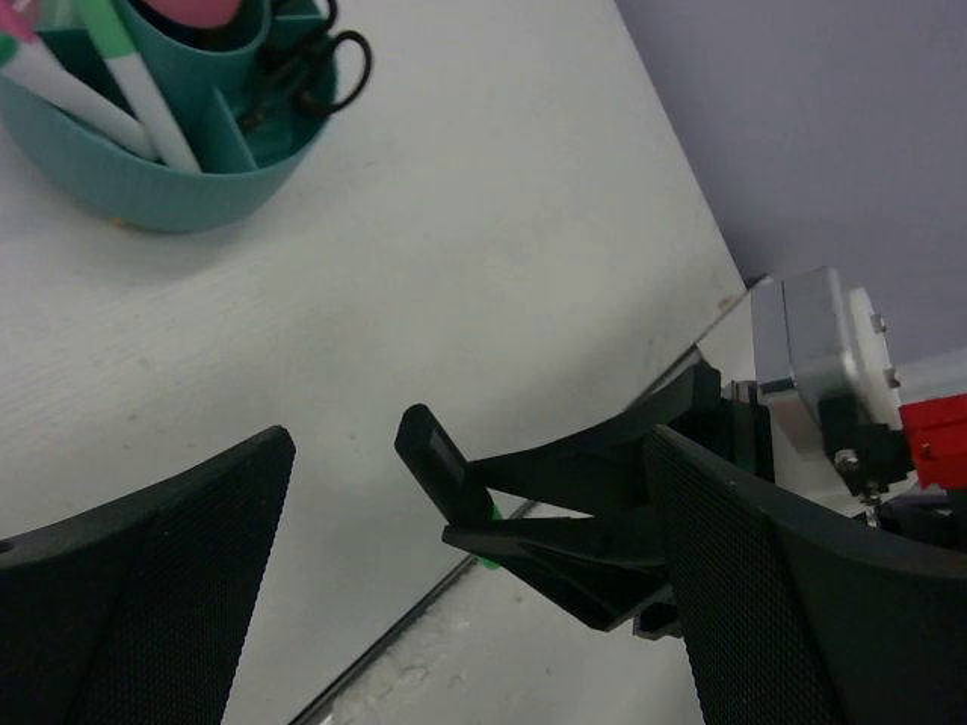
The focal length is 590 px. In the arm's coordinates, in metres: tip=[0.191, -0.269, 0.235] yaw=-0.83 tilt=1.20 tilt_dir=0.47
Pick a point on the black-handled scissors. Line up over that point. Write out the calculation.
Black-handled scissors: at (293, 68)
Going straight down, the gripper lands at: (238, 499)
Offset right in the image ≈ -0.020 m, ignoring height (the point only appears right of the landing spot because of the viewpoint)
Offset up in the image ≈ 0.208 m
Image right, in the arm's axes = (cos(yaw), sin(yaw)) = (cos(-0.83), sin(-0.83)) = (0.675, -0.738)
Image up, in the arm's axes = (-sin(yaw), cos(yaw)) = (0.738, 0.675)
Move = offset right × image right + offset up × image up = -0.020 × (0.675, -0.738) + 0.208 × (0.738, 0.675) = (0.140, 0.155) m
Goal = tip + move = (0.191, -0.269) + (0.140, 0.155) = (0.331, -0.114) m
Length of the move = √(0.140² + 0.155²) = 0.209 m
Lined up before the move (within 0.02 m)? 0.209 ≥ 0.02, so no
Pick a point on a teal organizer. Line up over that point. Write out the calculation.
Teal organizer: at (139, 192)
Going straight down, the gripper lands at: (238, 499)
Offset right in the image ≈ -0.074 m
Offset up in the image ≈ 0.134 m
Image right, in the arm's axes = (cos(yaw), sin(yaw)) = (cos(-0.83), sin(-0.83)) = (0.675, -0.738)
Image up, in the arm's axes = (-sin(yaw), cos(yaw)) = (0.738, 0.675)
Move = offset right × image right + offset up × image up = -0.074 × (0.675, -0.738) + 0.134 × (0.738, 0.675) = (0.049, 0.145) m
Goal = tip + move = (0.191, -0.269) + (0.049, 0.145) = (0.240, -0.124) m
Length of the move = √(0.049² + 0.145²) = 0.153 m
Lined up before the move (within 0.02 m)? 0.153 ≥ 0.02, so no
